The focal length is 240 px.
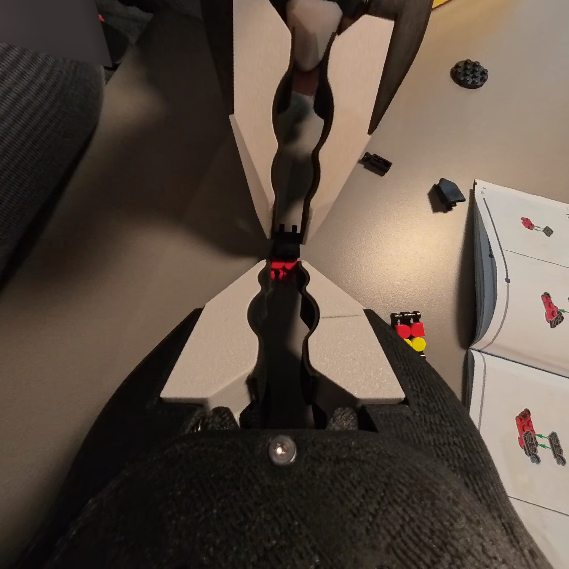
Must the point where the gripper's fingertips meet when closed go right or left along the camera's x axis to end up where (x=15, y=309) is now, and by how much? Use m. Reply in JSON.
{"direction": "left", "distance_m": 0.155}

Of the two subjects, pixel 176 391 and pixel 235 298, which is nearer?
pixel 176 391

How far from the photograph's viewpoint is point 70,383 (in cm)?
12.8

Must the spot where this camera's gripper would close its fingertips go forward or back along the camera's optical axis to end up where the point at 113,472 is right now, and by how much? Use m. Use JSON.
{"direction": "back", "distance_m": 0.103}

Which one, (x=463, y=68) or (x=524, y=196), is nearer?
(x=524, y=196)

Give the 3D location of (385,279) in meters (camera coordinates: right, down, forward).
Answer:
(0.067, -0.003, 0.158)

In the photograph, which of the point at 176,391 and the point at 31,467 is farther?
the point at 31,467

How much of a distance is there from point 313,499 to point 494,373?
0.154 m

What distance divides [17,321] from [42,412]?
5.4 cm

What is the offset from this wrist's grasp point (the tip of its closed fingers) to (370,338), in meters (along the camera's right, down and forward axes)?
(0.030, 0.032, -0.071)

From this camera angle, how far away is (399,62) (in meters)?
0.105

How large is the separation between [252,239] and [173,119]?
120mm

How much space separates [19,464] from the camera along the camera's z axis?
0.116 metres

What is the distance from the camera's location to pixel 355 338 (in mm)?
82

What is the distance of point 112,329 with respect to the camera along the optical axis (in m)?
0.138

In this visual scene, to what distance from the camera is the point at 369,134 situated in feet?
0.383

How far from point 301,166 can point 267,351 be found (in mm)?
137

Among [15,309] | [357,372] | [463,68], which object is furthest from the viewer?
[463,68]

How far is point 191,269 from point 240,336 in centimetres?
8.6

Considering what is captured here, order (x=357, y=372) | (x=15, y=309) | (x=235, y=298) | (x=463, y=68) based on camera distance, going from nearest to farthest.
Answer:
1. (x=357, y=372)
2. (x=235, y=298)
3. (x=15, y=309)
4. (x=463, y=68)

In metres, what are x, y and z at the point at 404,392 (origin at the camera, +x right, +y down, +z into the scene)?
(0.033, 0.029, 0.065)

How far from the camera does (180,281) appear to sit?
149 millimetres

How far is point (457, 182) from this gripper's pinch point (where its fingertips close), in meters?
0.154

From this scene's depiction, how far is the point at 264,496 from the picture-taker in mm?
44

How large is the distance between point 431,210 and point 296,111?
0.442 ft

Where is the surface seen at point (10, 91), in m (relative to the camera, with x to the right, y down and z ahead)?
(-0.145, -0.103, 0.127)

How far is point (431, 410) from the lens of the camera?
2.41 inches
